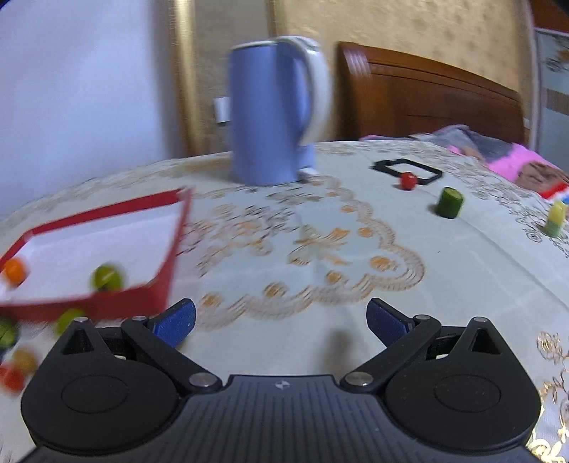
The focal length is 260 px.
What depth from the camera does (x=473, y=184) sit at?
14.46 inches

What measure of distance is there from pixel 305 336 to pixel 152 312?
116 mm

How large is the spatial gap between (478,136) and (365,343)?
1476 mm

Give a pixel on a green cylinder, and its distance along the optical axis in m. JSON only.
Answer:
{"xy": [450, 203], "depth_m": 0.272}

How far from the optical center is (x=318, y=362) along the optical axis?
0.150 m

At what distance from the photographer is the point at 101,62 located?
64.2cm

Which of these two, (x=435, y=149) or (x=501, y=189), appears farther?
(x=435, y=149)

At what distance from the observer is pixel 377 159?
492 mm

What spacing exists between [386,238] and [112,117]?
997 mm

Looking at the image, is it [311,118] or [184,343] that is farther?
[311,118]

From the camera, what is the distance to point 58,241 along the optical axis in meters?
0.302

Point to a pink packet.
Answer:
(526, 171)

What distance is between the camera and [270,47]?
0.306m

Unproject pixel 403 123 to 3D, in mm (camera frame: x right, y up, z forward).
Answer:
(511, 481, 965)

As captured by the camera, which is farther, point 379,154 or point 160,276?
point 379,154

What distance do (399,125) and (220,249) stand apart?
3.327 ft

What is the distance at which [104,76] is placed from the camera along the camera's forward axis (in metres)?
0.675

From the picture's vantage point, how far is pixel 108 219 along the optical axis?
1.025ft

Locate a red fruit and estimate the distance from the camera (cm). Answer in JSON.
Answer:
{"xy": [408, 181], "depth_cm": 34.8}

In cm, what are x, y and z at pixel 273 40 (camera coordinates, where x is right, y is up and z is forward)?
(-1.2, 28.4, 30.5)
